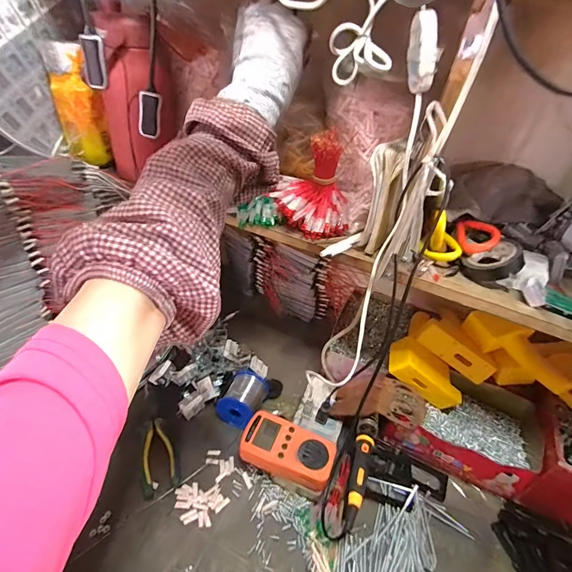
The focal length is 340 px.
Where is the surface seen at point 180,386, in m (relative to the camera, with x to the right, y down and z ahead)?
(-0.180, 0.172, 0.590)

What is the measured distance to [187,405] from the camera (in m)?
0.551

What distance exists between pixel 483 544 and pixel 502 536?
0.030 m

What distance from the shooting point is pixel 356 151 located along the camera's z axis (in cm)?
44.6

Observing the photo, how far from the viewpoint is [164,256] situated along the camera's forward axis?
222 millimetres

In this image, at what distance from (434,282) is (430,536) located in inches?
13.33

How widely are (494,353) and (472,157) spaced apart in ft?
1.060

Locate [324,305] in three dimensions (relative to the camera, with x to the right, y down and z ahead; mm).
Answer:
(88, 45, 785)

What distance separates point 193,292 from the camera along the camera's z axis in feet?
0.799

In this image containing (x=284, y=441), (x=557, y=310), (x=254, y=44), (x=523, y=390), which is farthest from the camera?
(x=523, y=390)

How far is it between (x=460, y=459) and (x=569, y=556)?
0.561ft

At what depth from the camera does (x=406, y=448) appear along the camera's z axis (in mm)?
559

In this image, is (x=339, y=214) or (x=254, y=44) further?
(x=339, y=214)

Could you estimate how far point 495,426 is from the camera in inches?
22.63

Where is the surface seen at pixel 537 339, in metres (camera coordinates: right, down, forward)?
(0.418, 0.088, 0.573)

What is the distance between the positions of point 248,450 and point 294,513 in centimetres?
10.3

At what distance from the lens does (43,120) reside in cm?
53.0

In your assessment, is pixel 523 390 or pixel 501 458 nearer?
pixel 501 458

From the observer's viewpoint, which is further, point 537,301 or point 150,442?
point 150,442

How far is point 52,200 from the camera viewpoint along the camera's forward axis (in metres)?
0.512

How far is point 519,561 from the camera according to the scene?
0.450 meters

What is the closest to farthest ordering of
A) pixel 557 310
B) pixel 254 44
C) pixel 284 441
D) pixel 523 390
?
1. pixel 254 44
2. pixel 557 310
3. pixel 284 441
4. pixel 523 390

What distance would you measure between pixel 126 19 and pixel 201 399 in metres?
0.544
